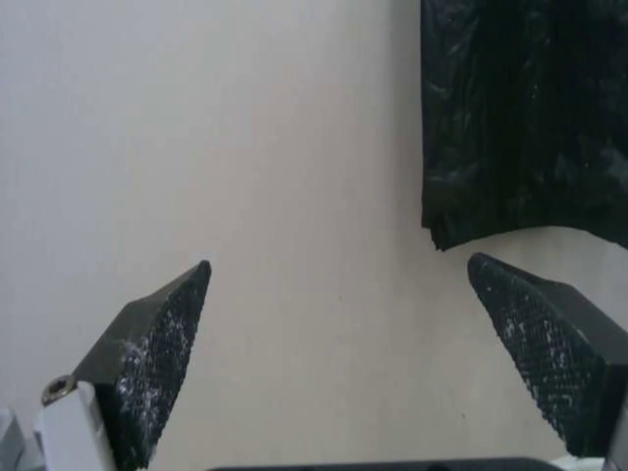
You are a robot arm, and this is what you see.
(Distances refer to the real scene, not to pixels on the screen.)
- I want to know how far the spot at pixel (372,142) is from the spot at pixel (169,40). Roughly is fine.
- About 30 centimeters.
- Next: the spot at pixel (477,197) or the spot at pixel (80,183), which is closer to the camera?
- The spot at pixel (477,197).
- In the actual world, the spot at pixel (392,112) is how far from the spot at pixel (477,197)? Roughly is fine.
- About 14 centimeters.
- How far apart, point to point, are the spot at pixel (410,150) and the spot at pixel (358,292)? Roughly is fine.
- About 18 centimeters.
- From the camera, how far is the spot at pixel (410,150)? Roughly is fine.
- About 45 centimeters.
